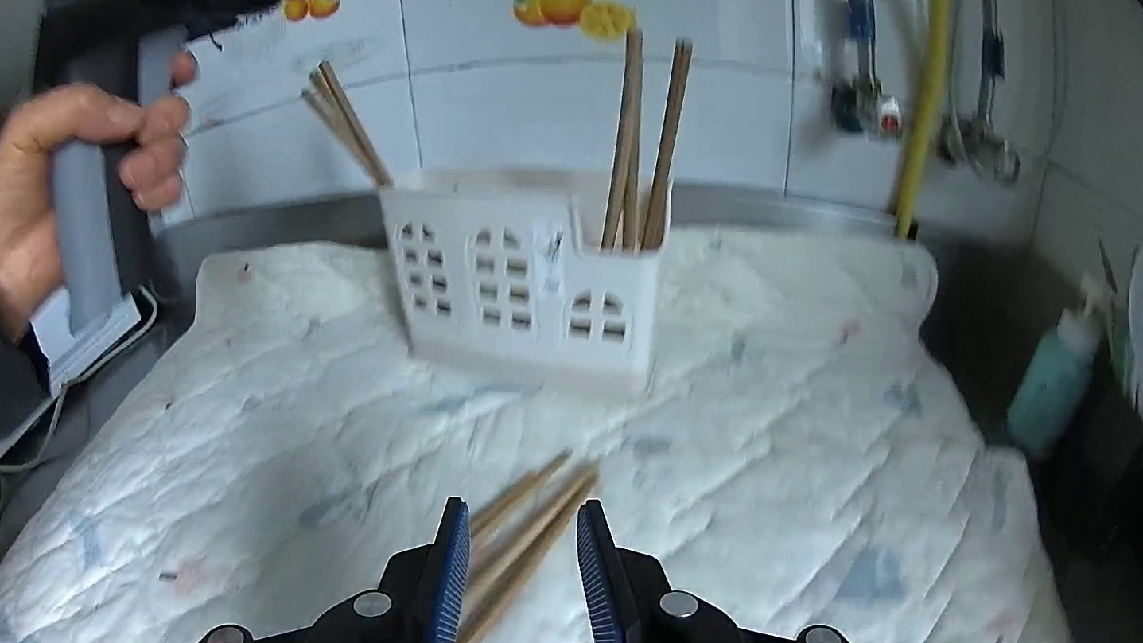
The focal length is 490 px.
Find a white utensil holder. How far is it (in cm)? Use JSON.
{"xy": [508, 286], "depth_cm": 30.7}
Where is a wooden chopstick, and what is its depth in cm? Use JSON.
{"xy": [654, 224], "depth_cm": 24.8}
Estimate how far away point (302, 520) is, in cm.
26.1
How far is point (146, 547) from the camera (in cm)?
24.2
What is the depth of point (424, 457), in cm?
29.8
